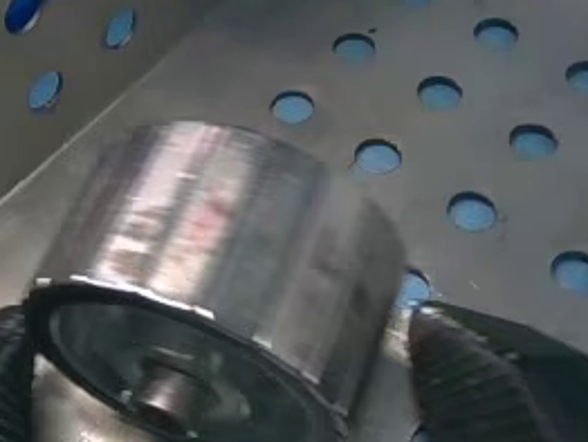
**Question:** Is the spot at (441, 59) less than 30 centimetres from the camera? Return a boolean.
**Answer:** True

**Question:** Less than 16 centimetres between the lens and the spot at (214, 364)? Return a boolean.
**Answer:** True

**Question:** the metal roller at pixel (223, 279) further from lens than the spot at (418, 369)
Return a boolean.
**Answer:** False

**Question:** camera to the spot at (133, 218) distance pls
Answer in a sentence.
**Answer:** Along the camera's viewing axis, the spot at (133, 218) is 8.9 centimetres out.

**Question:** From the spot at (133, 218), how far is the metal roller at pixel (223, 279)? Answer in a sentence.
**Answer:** A string stretched from the spot at (133, 218) to the metal roller at pixel (223, 279) would measure 1.2 centimetres.

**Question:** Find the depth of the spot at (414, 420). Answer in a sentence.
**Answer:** The spot at (414, 420) appears at a camera distance of 11.0 centimetres.

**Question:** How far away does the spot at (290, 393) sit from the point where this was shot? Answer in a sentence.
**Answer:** The spot at (290, 393) appears at a camera distance of 8.7 centimetres.

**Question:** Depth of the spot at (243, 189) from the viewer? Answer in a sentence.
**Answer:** The spot at (243, 189) lies at roughly 9.2 centimetres from the camera.

